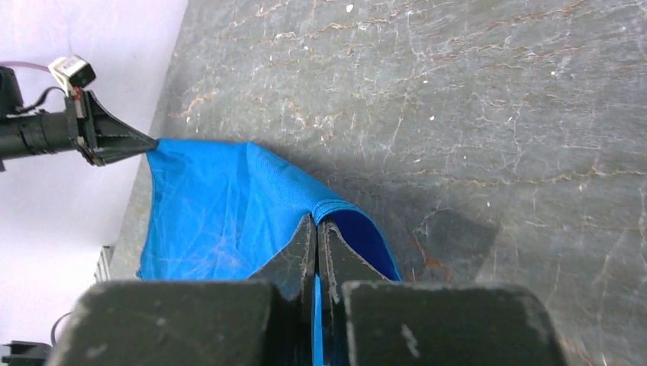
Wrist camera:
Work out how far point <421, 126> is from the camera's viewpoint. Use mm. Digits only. 207
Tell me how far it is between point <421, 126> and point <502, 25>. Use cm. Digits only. 6.8
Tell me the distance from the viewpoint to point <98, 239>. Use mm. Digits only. 746
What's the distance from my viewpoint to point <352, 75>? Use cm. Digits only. 26.0
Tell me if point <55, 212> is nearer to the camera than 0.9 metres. Yes
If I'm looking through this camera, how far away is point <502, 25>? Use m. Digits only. 0.180
